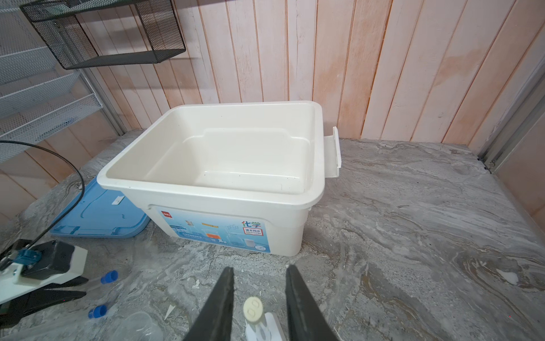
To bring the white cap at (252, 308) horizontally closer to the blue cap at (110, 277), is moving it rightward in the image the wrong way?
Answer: yes
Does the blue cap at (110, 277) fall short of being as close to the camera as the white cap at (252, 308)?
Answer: yes
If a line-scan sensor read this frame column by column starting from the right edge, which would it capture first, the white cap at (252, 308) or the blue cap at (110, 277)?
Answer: the white cap
